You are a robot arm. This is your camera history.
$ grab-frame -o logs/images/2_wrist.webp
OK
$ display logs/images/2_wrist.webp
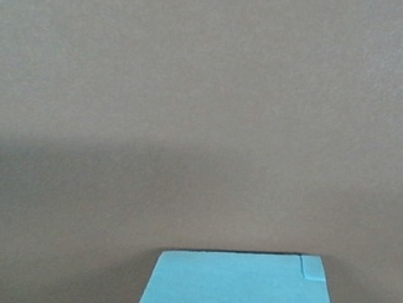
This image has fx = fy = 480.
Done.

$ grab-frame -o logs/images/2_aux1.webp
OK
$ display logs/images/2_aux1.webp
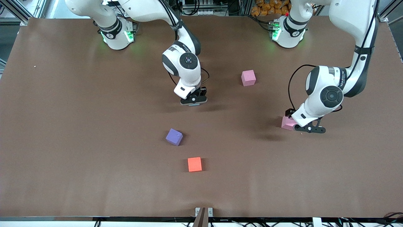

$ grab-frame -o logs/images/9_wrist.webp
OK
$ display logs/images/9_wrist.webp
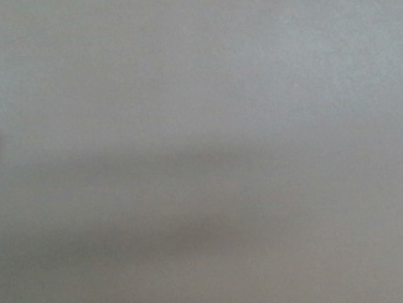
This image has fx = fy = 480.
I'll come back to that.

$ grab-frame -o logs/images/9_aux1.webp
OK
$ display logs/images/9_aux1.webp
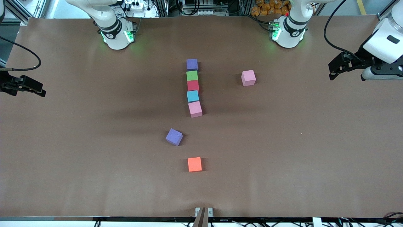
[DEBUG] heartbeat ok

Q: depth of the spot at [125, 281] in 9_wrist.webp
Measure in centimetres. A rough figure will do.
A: about 64 centimeters
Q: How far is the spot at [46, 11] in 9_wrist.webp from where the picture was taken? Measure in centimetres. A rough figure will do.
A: about 61 centimeters
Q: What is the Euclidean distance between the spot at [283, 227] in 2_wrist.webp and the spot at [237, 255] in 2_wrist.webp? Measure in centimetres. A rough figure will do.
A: about 2 centimeters
